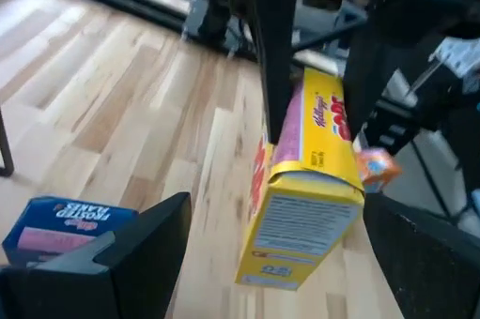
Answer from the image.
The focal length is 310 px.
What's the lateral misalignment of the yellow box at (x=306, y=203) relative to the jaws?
Right: 1 centimetre
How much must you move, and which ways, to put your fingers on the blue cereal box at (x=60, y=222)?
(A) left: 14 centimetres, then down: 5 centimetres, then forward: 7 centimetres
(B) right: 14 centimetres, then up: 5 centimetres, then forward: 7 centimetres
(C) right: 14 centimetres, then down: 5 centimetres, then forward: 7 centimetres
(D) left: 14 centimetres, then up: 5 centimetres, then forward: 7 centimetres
(A)
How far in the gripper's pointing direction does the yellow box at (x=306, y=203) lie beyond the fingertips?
1 centimetre
